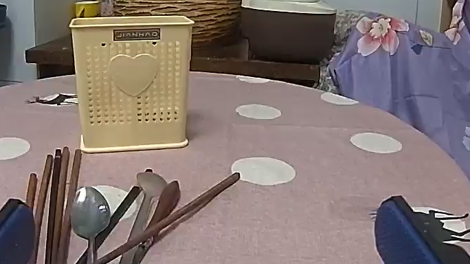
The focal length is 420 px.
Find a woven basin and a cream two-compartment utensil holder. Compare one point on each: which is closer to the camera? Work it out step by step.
Woven basin: pixel (213, 9), depth ≈ 108.5 cm
Cream two-compartment utensil holder: pixel (129, 62), depth ≈ 47.8 cm
Depths: 47.8 < 108.5
Closer to the camera: cream two-compartment utensil holder
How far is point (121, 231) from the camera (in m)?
0.345
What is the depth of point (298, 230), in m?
0.350
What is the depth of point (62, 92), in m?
0.731
